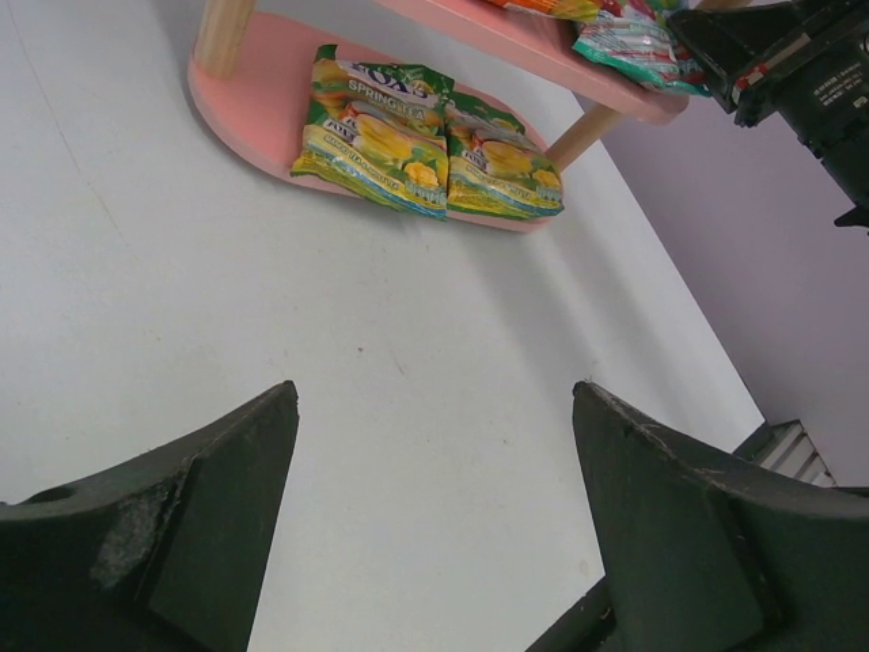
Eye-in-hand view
[request] Compared with the jaws, is the candy bag at x=375, y=135 on the left or the right? Format: JSON
[reply] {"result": "left"}
[request] How far is the candy bag at x=375, y=135 in front of your fingers, counting only the direction they point? Report lengths in cm. Format: JSON
[reply] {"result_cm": 31.2}
